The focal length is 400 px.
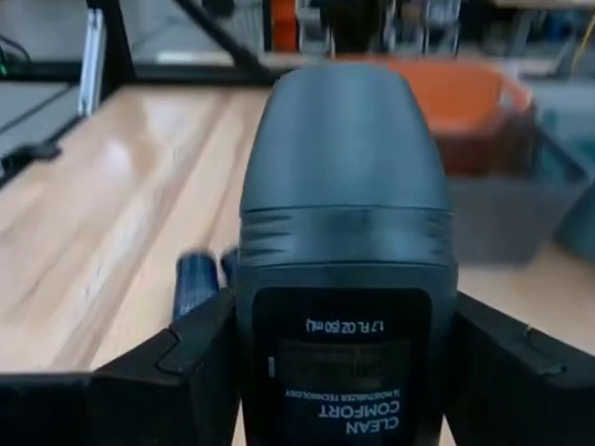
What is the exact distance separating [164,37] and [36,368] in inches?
139.40

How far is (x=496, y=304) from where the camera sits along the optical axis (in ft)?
0.937

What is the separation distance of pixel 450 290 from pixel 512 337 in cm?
1.4

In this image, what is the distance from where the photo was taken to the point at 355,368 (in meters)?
0.073

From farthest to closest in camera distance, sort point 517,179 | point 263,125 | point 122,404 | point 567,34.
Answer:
point 567,34, point 517,179, point 263,125, point 122,404

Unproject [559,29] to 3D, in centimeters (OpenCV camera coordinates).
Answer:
(219.0, -162.1, 334.8)

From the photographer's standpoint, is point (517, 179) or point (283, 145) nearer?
point (283, 145)

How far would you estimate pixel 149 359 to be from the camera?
0.203ft

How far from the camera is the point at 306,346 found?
7.4cm

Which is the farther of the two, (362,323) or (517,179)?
(517,179)

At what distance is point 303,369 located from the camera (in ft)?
0.244

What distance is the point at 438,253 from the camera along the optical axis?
7.8cm

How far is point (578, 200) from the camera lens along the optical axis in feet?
0.962

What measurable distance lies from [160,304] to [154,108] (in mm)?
372

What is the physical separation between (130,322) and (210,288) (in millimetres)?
60

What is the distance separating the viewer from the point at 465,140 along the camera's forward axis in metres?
0.384

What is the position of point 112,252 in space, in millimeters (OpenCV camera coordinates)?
(-152, 24, 326)
